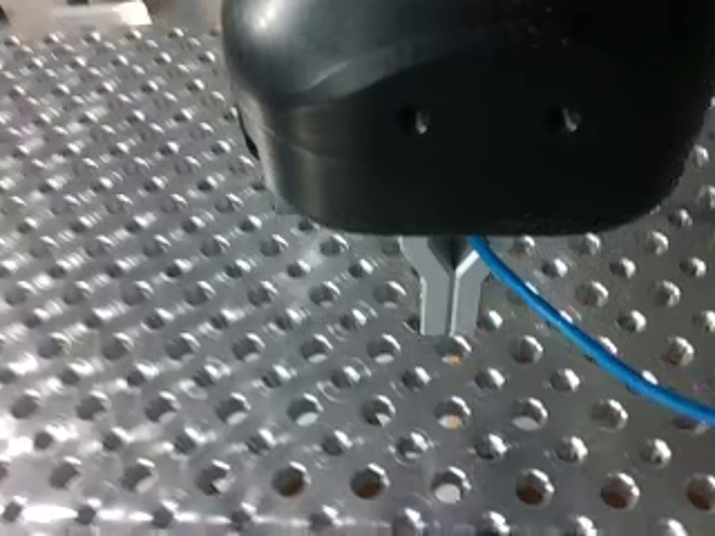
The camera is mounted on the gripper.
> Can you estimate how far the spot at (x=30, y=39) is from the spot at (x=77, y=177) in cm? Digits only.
11.3
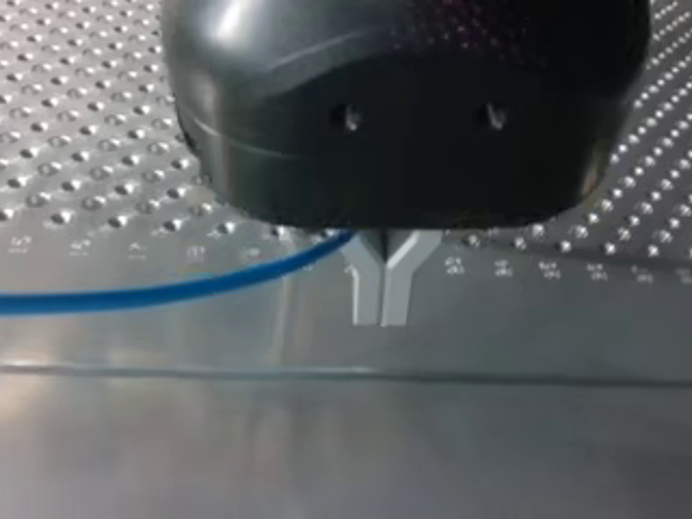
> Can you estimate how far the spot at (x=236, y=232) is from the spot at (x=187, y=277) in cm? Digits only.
3.1
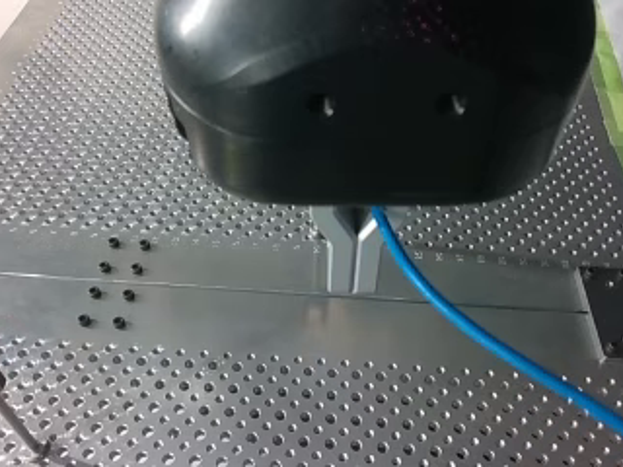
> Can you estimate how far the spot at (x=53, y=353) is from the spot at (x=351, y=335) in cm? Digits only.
25.2
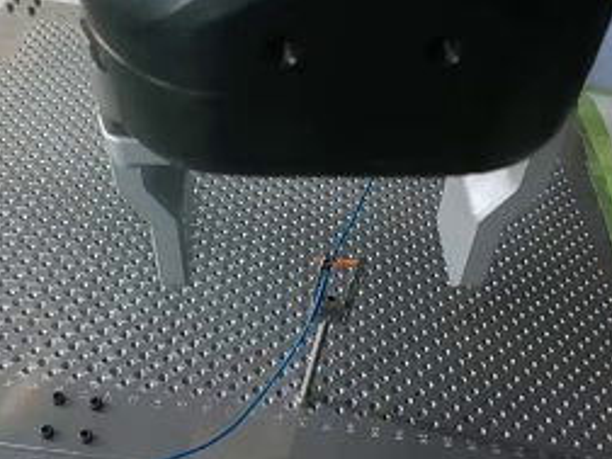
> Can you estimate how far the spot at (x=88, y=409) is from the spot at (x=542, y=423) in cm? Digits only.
38.0
